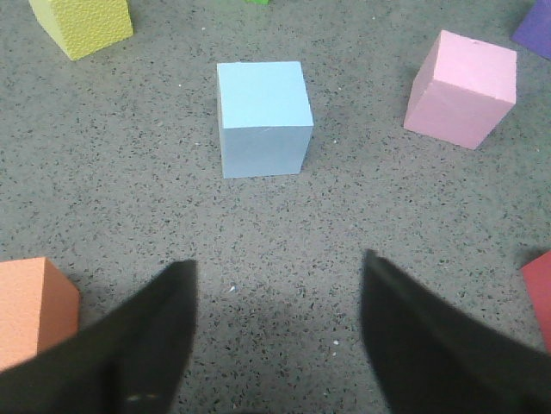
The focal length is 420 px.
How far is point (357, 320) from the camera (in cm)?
27.6
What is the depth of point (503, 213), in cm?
33.1
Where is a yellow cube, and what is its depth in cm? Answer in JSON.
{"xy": [83, 26], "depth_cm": 34.7}
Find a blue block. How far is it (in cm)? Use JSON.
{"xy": [264, 114], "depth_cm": 27.9}
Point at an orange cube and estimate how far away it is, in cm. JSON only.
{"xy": [39, 297], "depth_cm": 20.5}
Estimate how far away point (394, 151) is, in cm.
35.1
